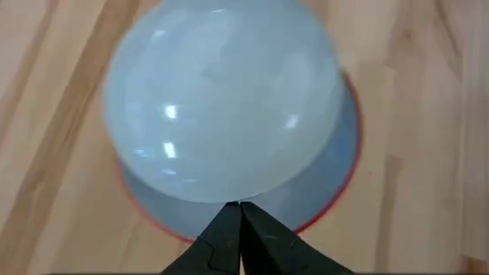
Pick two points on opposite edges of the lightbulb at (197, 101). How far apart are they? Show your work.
Real size ≈ 8.9 cm
Edge pixels: (105, 101), (341, 101)
Size in pixels = 341 - 105 = 236 px
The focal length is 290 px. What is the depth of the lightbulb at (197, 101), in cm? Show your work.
Distance = focal length × real size / size in pixels = 290 × 8.9 / 236 = 10.9 cm
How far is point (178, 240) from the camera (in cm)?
24.8
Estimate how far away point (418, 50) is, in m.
0.35
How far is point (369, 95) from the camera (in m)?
0.32
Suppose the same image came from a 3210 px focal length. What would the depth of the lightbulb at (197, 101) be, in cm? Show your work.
Distance = focal length × real size / size in pixels = 3210 × 8.9 / 236 = 121.1 cm
